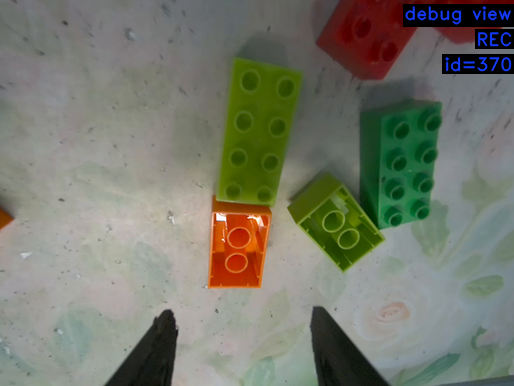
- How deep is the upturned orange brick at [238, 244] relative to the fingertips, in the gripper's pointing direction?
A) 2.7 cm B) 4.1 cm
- B
